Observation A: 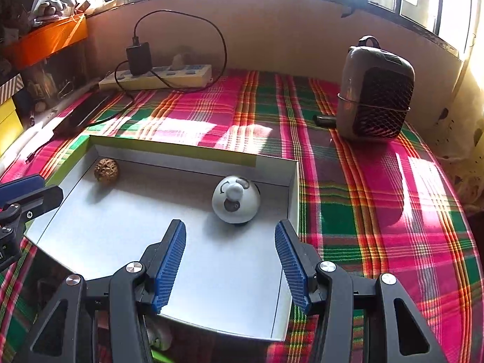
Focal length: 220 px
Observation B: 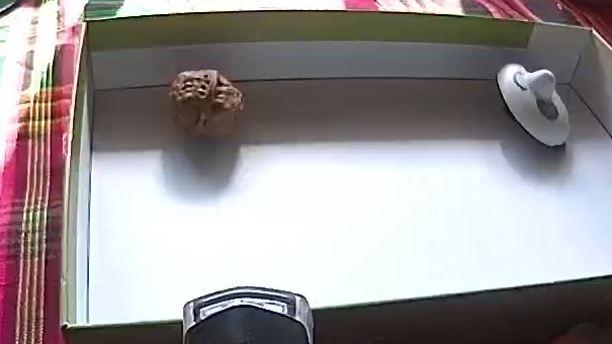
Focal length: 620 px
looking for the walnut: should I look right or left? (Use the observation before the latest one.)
Left.
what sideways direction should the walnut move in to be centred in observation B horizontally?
Right.
